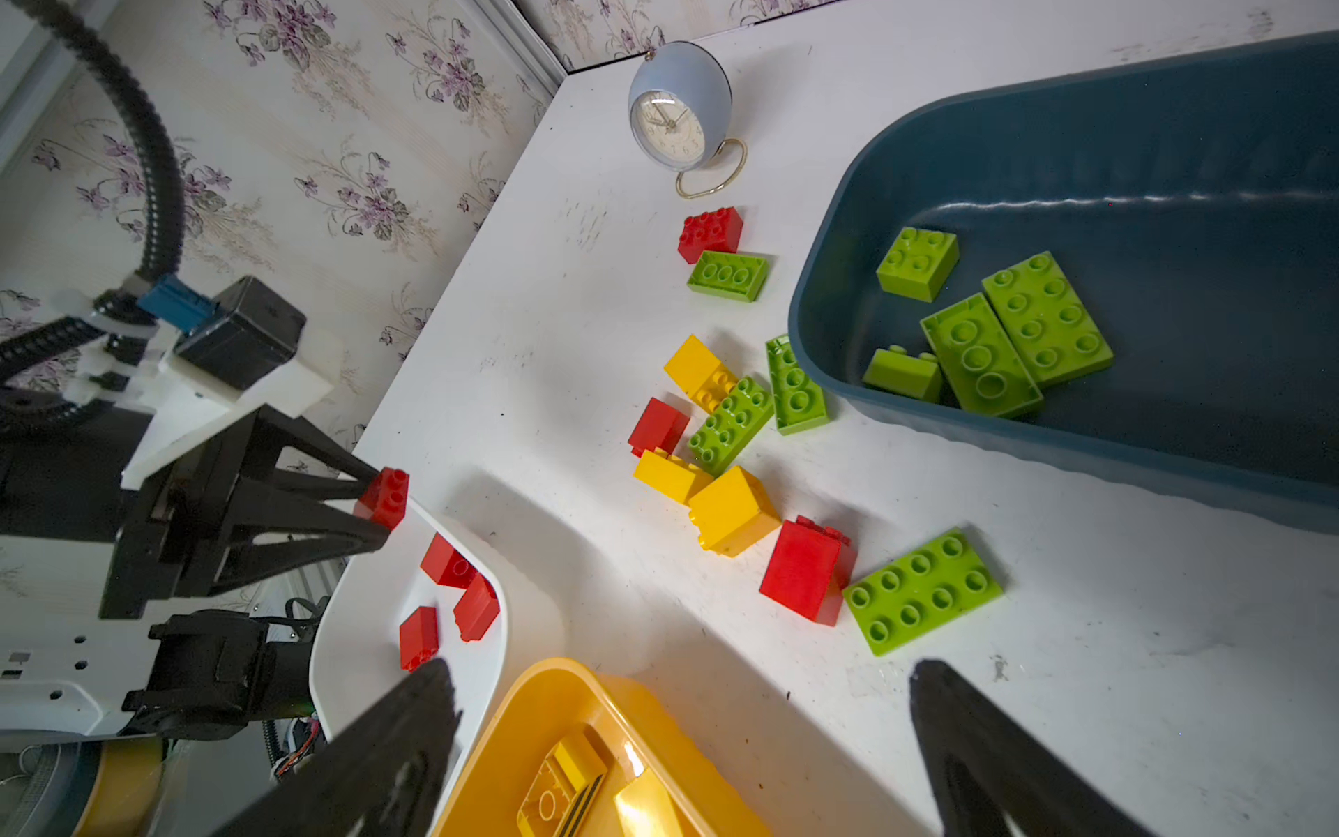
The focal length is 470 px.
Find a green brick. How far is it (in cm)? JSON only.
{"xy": [936, 582], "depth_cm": 22.0}
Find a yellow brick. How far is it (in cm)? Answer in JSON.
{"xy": [732, 513], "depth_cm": 26.9}
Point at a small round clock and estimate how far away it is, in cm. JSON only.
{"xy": [681, 100], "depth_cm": 37.1}
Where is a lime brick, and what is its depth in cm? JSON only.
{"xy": [983, 367], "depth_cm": 23.7}
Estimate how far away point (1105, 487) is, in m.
0.21
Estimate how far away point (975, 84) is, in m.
0.32
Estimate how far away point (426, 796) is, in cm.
8.4
